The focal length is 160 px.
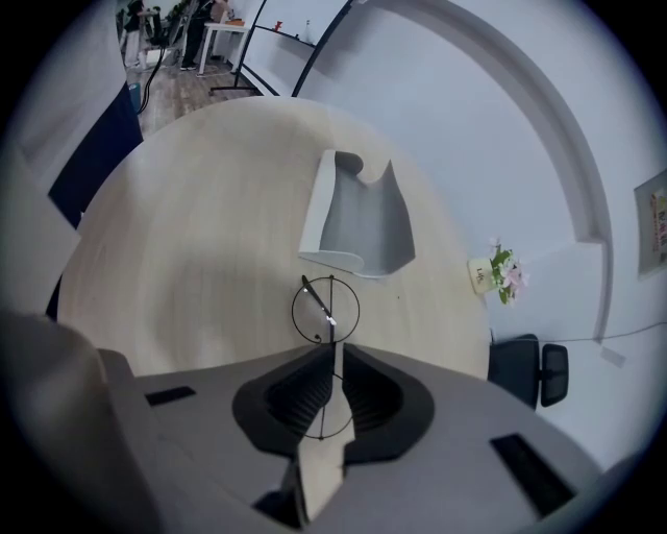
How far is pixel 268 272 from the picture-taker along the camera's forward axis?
0.12 meters

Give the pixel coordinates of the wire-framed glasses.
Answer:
(326, 312)

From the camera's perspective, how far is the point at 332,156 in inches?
7.07

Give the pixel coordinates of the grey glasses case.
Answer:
(360, 224)

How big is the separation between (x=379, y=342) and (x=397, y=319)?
41 mm

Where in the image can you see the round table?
(188, 209)

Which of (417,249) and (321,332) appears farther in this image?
(417,249)

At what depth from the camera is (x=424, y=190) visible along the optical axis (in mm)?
421

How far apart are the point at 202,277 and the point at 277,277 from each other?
57 mm

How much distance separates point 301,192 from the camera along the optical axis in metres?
0.16

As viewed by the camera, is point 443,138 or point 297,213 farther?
point 443,138

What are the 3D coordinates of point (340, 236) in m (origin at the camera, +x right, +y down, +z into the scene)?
(0.005, -0.034, 0.170)

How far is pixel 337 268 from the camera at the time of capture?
155 mm

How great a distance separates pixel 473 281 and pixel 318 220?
55.2cm

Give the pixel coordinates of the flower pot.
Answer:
(483, 276)

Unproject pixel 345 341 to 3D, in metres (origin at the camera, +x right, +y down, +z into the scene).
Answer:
(0.009, 0.069, 0.138)

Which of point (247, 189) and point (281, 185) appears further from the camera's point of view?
point (281, 185)

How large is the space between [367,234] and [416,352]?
17.4 centimetres

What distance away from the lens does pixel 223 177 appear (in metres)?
0.12

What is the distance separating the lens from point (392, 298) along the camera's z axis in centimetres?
18.8

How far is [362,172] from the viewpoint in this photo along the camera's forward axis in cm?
24.0
